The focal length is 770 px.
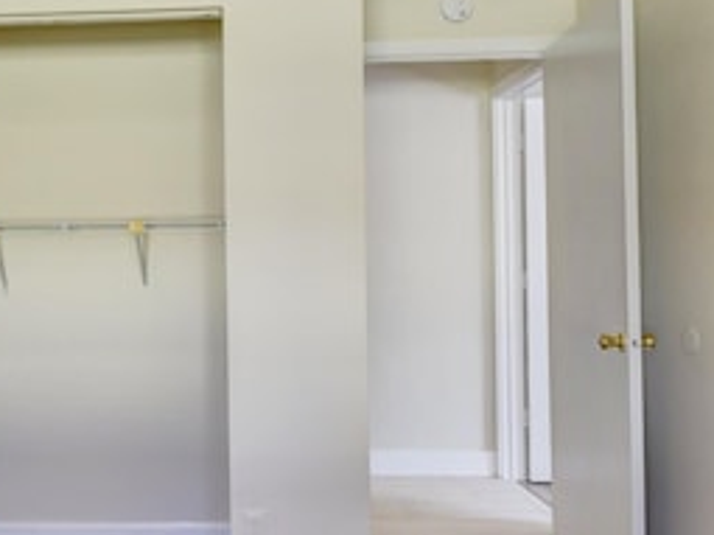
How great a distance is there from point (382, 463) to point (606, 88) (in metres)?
2.39

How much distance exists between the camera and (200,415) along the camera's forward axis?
3213 millimetres

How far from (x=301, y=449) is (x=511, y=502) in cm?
176

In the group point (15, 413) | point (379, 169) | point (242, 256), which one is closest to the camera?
point (242, 256)

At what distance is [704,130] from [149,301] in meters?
2.06

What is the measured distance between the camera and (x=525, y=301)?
4.40 meters

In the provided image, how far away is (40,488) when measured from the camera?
308cm

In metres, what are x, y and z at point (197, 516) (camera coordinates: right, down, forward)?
(-0.69, 1.06, 3.21)

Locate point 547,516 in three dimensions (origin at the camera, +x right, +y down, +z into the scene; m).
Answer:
(0.82, 1.14, 3.81)

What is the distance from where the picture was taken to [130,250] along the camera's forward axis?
312cm

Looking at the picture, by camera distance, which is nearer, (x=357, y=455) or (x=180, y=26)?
(x=357, y=455)

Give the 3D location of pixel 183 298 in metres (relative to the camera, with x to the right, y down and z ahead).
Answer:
(-0.75, 0.13, 3.18)

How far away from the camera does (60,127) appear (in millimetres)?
3054

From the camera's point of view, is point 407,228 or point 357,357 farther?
point 407,228

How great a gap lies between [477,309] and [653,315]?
1.54 meters

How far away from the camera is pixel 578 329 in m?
3.10

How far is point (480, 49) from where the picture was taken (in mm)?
3378

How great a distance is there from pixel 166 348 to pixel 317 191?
1.08 meters

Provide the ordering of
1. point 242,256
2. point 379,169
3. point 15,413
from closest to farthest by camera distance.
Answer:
point 242,256, point 15,413, point 379,169

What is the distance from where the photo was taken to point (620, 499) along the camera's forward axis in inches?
109

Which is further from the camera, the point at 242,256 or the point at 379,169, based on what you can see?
the point at 379,169

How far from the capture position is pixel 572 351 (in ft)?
10.4

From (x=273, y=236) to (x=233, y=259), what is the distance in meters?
0.15
